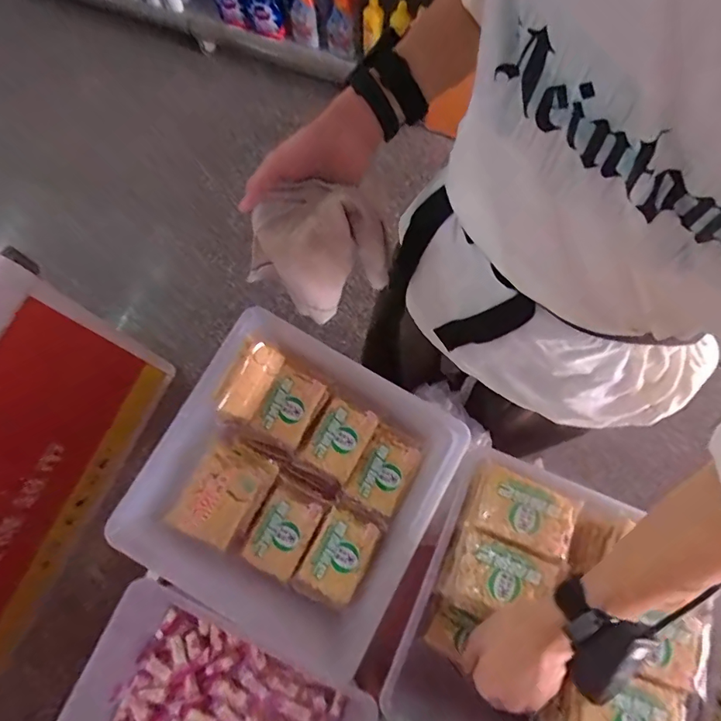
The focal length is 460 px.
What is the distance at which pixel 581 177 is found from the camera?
270 mm

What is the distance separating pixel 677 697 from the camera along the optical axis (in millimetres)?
453

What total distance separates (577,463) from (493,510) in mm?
1036

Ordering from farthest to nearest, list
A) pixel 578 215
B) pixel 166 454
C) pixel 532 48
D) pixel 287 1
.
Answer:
pixel 287 1, pixel 166 454, pixel 578 215, pixel 532 48

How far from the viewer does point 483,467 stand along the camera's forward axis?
1.747 feet

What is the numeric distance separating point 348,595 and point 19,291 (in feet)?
2.555

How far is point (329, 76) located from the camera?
6.097 feet

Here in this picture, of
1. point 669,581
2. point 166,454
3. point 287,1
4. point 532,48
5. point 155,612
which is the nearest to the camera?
point 532,48

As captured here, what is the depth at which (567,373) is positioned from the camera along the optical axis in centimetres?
43.1

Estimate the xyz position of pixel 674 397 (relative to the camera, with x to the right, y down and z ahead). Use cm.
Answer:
(30.5, 3.6, 44.5)

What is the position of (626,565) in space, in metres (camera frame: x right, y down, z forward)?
(0.217, 0.167, 0.373)

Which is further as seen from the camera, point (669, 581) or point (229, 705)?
point (229, 705)

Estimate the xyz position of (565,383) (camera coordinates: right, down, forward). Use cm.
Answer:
(20.0, 2.2, 44.6)

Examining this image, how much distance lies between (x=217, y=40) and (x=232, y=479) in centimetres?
216.0

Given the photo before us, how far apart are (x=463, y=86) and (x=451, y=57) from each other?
1.12 inches

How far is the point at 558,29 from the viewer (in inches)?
8.82

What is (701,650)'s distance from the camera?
1.539 ft

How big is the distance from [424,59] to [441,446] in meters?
0.429

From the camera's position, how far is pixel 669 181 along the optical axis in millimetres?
237

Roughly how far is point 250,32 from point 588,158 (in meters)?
1.858

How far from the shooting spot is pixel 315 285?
491 millimetres

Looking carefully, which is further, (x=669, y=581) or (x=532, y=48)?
(x=669, y=581)

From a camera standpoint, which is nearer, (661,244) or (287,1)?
(661,244)
